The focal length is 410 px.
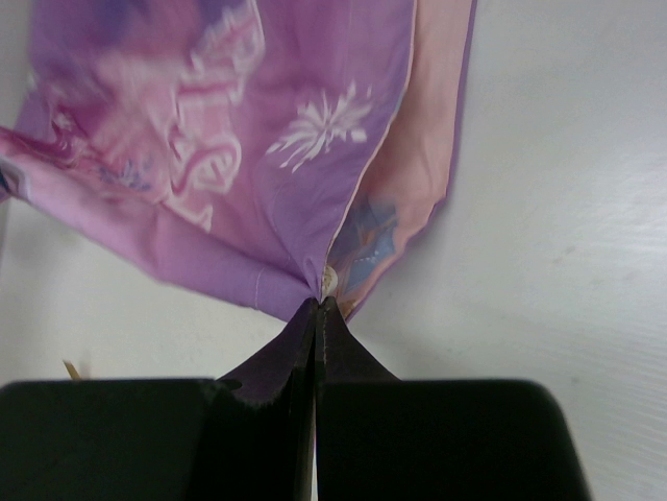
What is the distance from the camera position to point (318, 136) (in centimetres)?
23.1

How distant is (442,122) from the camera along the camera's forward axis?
222 mm

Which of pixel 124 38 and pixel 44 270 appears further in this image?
pixel 44 270

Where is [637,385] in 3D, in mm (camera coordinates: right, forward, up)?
(126, 170, -55)

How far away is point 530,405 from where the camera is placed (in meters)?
0.032

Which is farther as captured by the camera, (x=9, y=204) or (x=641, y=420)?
(x=9, y=204)

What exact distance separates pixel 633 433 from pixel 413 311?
10.8cm

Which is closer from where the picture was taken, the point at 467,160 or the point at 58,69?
the point at 467,160

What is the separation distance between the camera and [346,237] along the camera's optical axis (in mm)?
200

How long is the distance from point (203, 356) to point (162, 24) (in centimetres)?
25.6

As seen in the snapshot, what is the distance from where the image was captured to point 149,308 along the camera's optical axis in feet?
1.227

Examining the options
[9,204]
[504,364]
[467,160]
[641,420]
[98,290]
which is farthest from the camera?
[9,204]

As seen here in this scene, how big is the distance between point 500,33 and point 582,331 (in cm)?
16.1

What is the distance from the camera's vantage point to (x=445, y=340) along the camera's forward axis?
215mm

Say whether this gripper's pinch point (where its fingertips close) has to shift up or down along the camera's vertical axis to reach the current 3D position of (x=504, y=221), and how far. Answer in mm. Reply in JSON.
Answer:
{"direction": "up", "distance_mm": 35}

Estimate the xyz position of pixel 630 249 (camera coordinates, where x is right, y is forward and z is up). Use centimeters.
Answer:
(12.9, 17.8, 0.2)

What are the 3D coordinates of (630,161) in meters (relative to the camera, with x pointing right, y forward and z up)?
(0.132, 0.183, 0.041)

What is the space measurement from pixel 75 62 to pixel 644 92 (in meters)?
0.397

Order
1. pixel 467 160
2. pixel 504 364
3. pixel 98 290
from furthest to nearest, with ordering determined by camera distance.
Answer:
pixel 98 290, pixel 467 160, pixel 504 364

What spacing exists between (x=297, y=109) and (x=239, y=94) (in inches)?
1.99

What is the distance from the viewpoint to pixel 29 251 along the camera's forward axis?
0.564m

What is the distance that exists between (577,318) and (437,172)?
97 mm

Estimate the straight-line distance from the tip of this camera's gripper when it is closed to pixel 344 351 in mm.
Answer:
56

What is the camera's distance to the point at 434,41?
0.228 meters

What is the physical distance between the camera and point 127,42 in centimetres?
32.1

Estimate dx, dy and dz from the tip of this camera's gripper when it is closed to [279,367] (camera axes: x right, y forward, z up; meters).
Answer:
(-0.006, -0.065, -0.004)

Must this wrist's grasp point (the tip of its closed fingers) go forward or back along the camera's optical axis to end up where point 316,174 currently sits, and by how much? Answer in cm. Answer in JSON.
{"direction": "forward", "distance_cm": 6.6}
